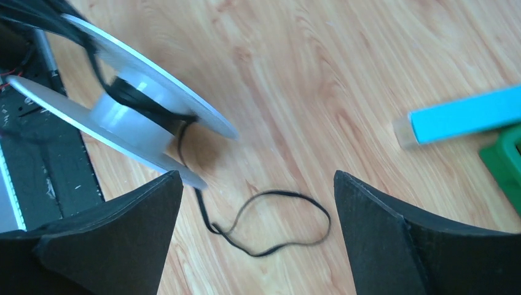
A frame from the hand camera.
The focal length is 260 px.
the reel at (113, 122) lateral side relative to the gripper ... left
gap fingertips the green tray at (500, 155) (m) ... 0.32
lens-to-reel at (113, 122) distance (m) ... 0.23
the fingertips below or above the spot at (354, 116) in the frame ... below
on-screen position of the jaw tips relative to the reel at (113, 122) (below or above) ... below
